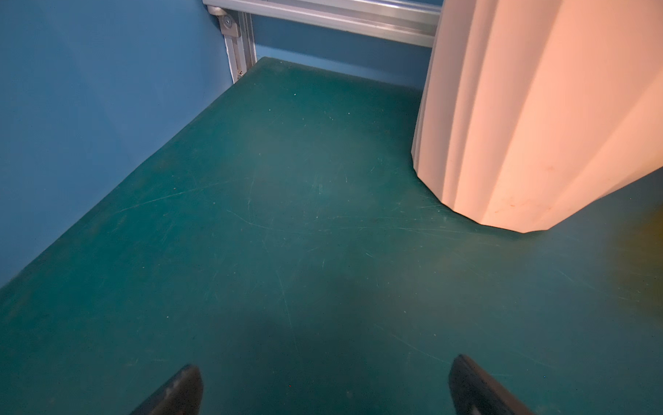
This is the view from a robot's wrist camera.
Query: farther from camera: the spot at pixel (565, 364) than the spot at pixel (72, 9)?
[A] No
[B] Yes
Result: A
Query: Please report the distance between the lens and the spot at pixel (34, 153).
[A] 0.093 metres
[B] 0.184 metres
Result: B
Query: What distance is the spot at pixel (361, 411) from the camera at?
[A] 0.282 metres
[B] 0.130 metres
Result: B
Query: Can you tell how much farther the camera is from the spot at pixel (224, 4) than from the spot at pixel (57, 92)?
[A] 0.130 metres
[B] 0.257 metres
Result: A
Query: Guess how far the spot at pixel (475, 238) is from the lens.
[A] 0.424 metres
[B] 0.218 metres
[C] 0.058 metres
[D] 0.112 metres
Result: B
Query: Please estimate how far the spot at pixel (57, 92) lies from the spot at pixel (475, 238).
[A] 0.365 metres
[B] 0.185 metres
Result: A
Query: How distant is the spot at pixel (224, 4) from the spot at pixel (34, 153)?
[A] 0.366 metres
[B] 0.260 metres
Result: B
